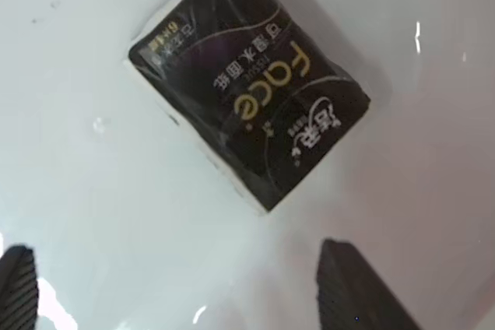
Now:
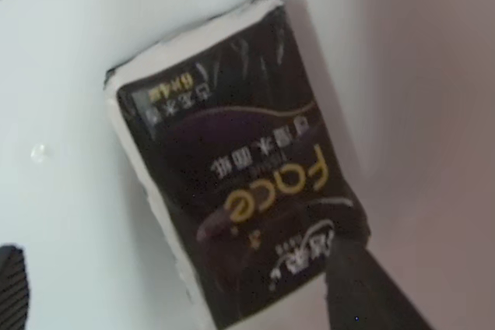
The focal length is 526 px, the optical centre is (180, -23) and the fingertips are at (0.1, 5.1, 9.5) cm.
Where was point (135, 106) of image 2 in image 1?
[144, 59]
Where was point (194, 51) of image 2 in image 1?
[175, 5]
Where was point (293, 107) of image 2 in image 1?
[262, 18]
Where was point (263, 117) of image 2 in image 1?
[239, 33]
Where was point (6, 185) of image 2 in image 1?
[84, 154]
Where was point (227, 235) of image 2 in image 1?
[244, 132]
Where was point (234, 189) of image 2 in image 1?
[237, 95]
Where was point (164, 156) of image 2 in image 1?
[176, 88]
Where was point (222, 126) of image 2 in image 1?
[209, 50]
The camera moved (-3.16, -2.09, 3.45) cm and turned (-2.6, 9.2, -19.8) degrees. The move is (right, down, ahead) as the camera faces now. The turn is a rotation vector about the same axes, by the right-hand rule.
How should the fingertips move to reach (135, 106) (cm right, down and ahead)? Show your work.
Match in image 1: (144, 59)
Lens distortion: small
Without the rotation = (144, 59) rotated by (2.6, -9.2, 19.8) degrees = (37, 5)
Disparity in y = 5 − 106 = -101 px
Pixels from centre = 5 − (-23) = 28 px
Depth = (focal length × move down − pixels from centre × move ahead) / disparity = (526 × (-2.09) − 28 × 3.45) / (-101) = (-1099.34 − 96.6) / (-101) = -1195.94 / (-101) = 11.8 cm
Right of the camera ≈ -1.0 cm
Down from the camera ≈ 2.7 cm
Offset = (right, down, depth) − fingertips = (-1.0, 2.7, 11.8) − (0.1, 5.1, 9.5) = (-1.1, -2.4, 2.3) cm
Between the fingers? no
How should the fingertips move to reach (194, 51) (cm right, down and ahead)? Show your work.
Match in image 1: (175, 5)
Lens distortion: small
Without the rotation = (175, 5) rotated by (2.6, -9.2, 19.8) degrees = (86, -36)
Disparity in x = 86 − 194 = -108 px
Pixels from centre = 86 − 180 = -94 px
Depth = (focal length × move right − pixels from centre × move ahead) / disparity = (526 × (-3.16) − (-94) × 3.45) / (-108) = (-1662.16 − (-324.3)) / (-108) = -1337.86 / (-108) = 12.4 cm
Right of the camera ≈ 0.4 cm
Down from the camera ≈ 1.6 cm
Offset = (right, down, depth) − fingertips = (0.4, 1.6, 12.4) − (0.1, 5.1, 9.5) = (0.3, -3.5, 2.9) cm
Between the fingers? no
